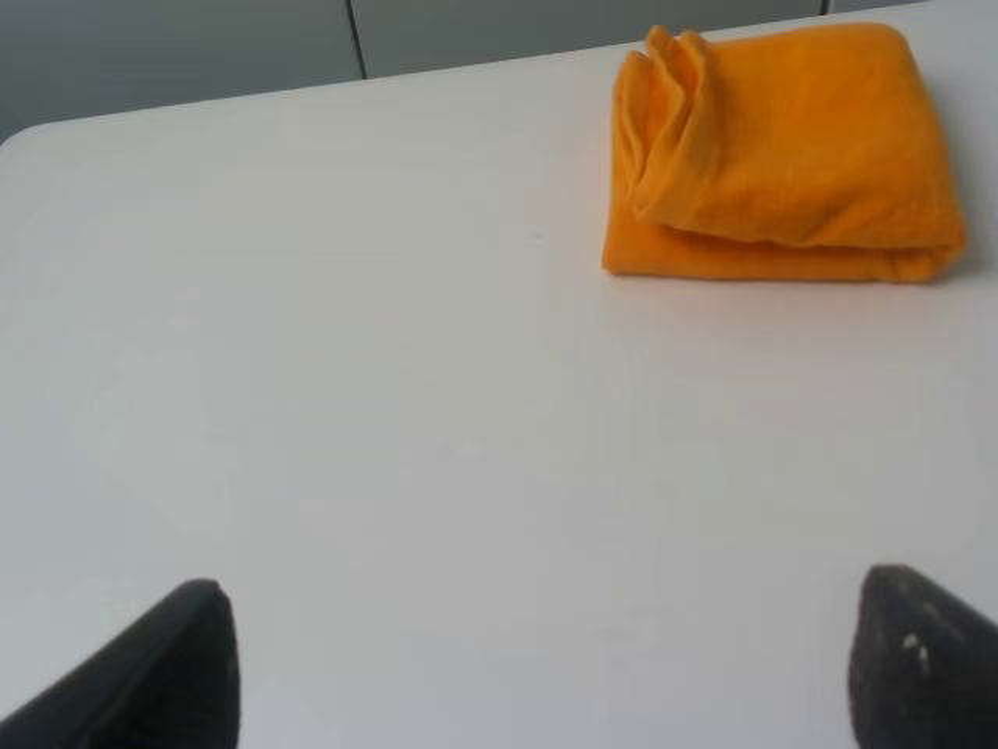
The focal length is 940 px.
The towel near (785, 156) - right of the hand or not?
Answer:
yes
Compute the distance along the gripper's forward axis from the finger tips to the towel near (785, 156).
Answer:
372 millimeters
